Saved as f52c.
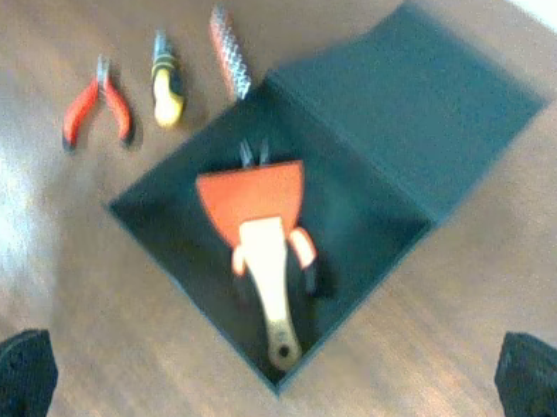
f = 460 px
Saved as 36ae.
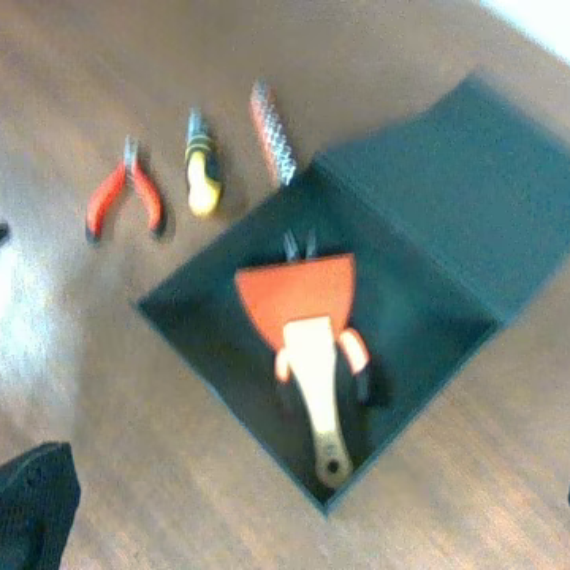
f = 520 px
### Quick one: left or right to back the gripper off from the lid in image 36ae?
left

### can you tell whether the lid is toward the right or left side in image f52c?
right

